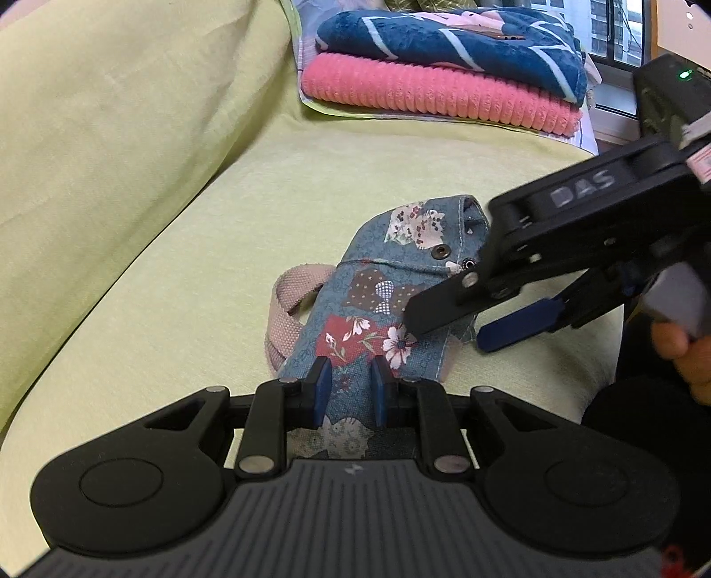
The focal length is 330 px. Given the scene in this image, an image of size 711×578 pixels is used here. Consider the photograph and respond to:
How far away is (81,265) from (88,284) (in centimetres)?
2.7

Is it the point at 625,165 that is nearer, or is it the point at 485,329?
the point at 625,165

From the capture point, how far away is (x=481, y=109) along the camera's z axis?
436 millimetres

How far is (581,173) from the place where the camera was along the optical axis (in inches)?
3.20

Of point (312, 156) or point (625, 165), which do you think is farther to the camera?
point (312, 156)

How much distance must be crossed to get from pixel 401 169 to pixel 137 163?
1.119ft

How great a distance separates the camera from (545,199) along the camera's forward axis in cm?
8.6

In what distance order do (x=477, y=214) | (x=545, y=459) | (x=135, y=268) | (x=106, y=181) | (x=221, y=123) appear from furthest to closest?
(x=221, y=123) → (x=135, y=268) → (x=106, y=181) → (x=477, y=214) → (x=545, y=459)

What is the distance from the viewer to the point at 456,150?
16.22 inches

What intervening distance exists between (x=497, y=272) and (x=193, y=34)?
1.700 ft

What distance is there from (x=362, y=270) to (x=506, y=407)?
11.9cm

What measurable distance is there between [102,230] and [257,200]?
209 mm

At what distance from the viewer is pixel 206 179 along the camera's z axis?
1.531 ft

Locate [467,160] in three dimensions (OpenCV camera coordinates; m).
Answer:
(0.145, -0.171, 0.390)

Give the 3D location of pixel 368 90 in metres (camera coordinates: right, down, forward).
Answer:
(0.025, -0.346, 0.495)

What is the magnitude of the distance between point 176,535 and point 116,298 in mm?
400

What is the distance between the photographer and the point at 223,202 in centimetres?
42.1

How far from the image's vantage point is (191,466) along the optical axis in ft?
0.186

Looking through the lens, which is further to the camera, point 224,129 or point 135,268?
point 224,129

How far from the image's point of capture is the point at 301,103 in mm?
570

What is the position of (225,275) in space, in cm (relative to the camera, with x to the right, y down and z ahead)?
(-12.9, -1.9, 31.9)

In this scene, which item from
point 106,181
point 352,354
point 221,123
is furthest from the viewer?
point 221,123

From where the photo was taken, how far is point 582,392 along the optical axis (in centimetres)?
18.6
